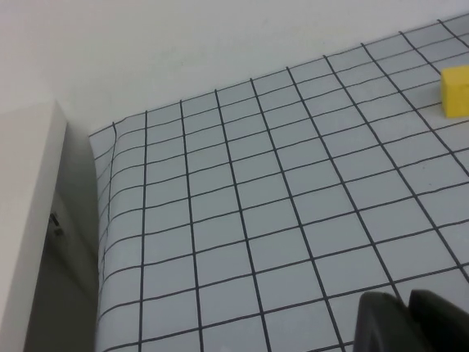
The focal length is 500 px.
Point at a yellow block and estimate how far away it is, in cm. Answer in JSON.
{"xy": [455, 78], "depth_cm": 52.9}
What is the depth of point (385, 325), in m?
0.094
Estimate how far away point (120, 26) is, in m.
0.690
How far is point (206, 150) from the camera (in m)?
0.636
